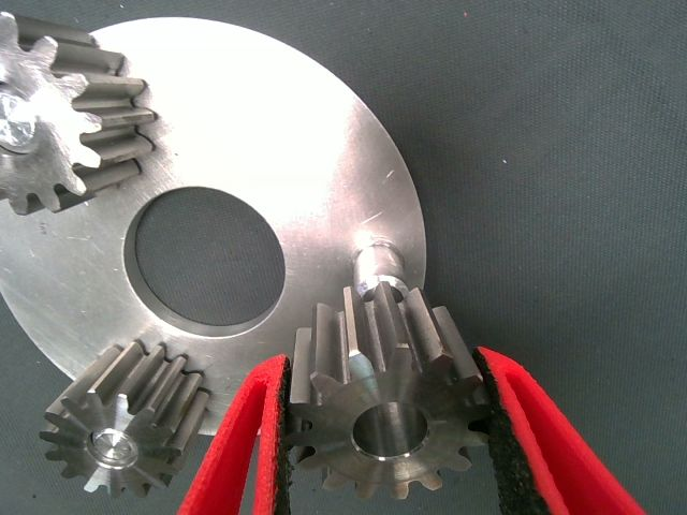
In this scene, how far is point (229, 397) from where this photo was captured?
0.153 meters

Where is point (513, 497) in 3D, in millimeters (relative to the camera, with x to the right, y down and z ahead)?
(29, 40, 71)

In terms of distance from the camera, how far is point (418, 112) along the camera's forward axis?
0.385 ft

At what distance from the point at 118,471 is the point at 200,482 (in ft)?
0.281

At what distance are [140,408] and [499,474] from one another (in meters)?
0.102

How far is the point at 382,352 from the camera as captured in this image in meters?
0.081

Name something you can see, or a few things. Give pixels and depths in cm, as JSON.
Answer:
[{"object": "disc", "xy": [267, 128], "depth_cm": 11.5}, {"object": "bare carrier pin", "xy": [376, 266], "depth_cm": 11.5}]

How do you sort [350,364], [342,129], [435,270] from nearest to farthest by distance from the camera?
[350,364], [342,129], [435,270]

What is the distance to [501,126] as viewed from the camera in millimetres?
119

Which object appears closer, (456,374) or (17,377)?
(456,374)

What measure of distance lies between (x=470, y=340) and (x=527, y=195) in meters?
0.054

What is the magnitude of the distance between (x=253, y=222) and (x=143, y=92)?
4.7 cm

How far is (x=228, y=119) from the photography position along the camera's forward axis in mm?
114

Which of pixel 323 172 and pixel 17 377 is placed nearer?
pixel 323 172

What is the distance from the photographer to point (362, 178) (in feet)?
0.398

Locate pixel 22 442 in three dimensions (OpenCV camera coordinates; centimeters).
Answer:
(-13.3, 7.2, 16.7)

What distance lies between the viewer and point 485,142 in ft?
0.396

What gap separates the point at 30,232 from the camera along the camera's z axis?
12.7 cm
